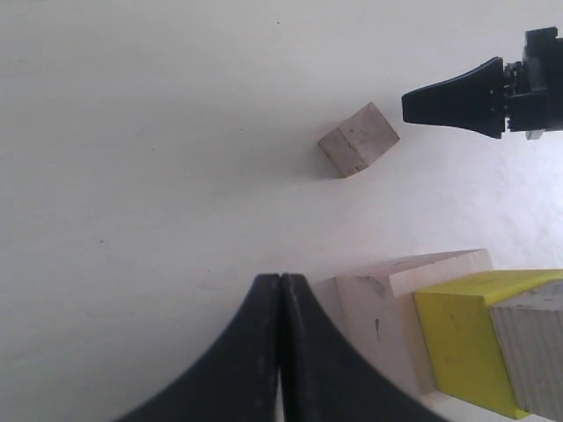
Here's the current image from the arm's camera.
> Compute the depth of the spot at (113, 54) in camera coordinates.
32.6 cm
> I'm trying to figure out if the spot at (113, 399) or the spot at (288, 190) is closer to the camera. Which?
the spot at (113, 399)
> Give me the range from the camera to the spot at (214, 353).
7.8 cm
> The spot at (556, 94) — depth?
24.3 cm
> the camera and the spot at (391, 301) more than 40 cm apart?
no
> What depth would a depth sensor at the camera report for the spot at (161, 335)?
29.5 cm
